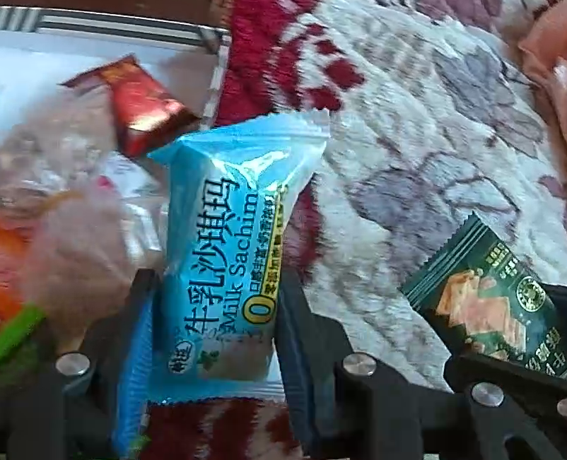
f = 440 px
The distance between the lens and the green cracker packet @ (495,306) is 15 cm.
Seen from the camera, the blue snack packet @ (220,256) lies at a depth of 10 cm.
Seen from the camera, the spot at (122,125) lies at a depth of 20 cm.
Judging by eye, the red wrapper @ (142,108) is 21 cm from the camera.
Along the camera's viewing axis, the flowered blanket @ (424,37) is 35 cm out.
Between the spot at (10,90) and the spot at (228,304), the one more in the foreground is the spot at (228,304).
The distance from the camera to the spot at (338,217) is 25 cm.
Comparing the spot at (206,22) and the spot at (3,415), the smaller distance from the camera belongs to the spot at (3,415).
